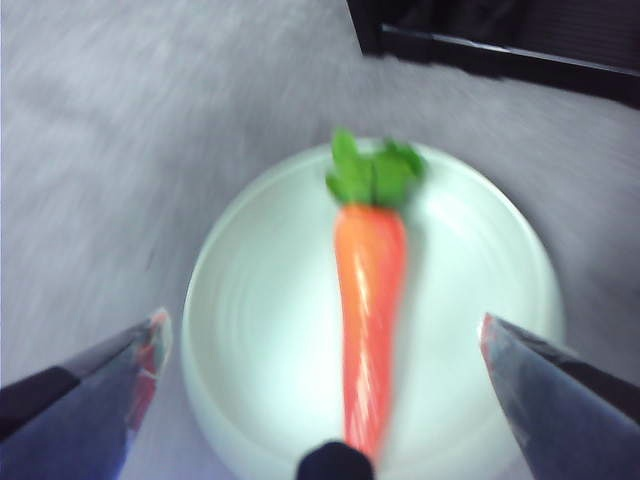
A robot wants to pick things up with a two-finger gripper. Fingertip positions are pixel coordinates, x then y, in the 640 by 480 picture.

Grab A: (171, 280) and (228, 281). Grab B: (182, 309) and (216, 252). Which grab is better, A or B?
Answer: A

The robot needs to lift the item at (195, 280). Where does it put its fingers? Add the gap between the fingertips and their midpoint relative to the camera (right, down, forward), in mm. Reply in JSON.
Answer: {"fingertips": [[167, 274], [232, 280]], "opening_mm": 49, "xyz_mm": [-84, 26, 296]}

